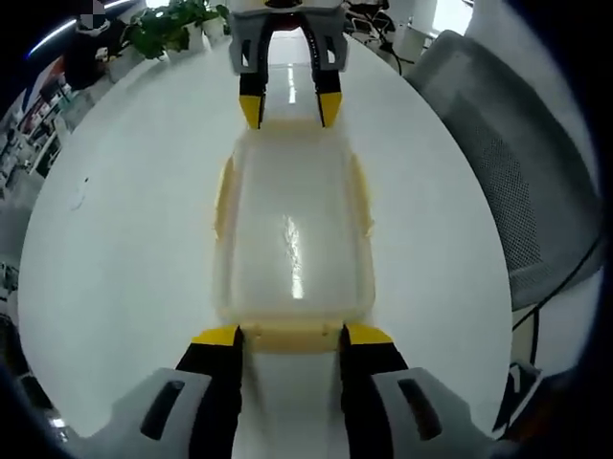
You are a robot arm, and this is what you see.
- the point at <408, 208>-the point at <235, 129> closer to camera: the point at <408, 208>
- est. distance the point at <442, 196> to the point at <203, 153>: 253 mm
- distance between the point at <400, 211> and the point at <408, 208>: 9 mm
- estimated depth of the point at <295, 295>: 124 mm
